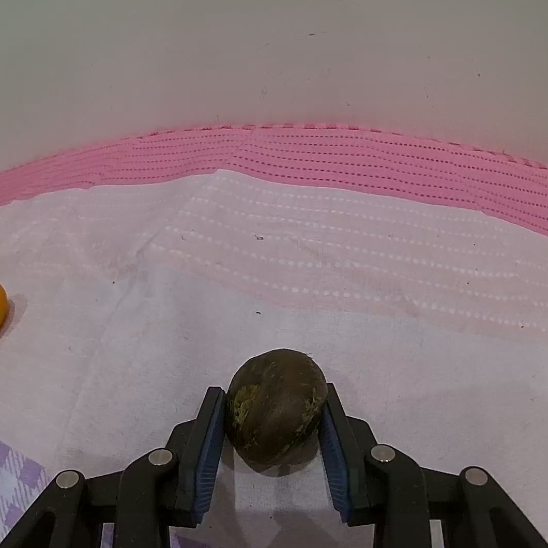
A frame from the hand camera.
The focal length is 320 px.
Question: Where is the cloth at pixel (324, 274) vertically in the frame compared to the dark fruit at pixel (276, 411), up or down?
Answer: up

Question: Does the dark fruit at pixel (276, 411) measure under 2 inches across?
Answer: yes

Question: Against the cloth at pixel (324, 274) as a reference, what is the depth of the dark fruit at pixel (276, 411) relative to the camera? Answer farther or closer.
Answer: closer

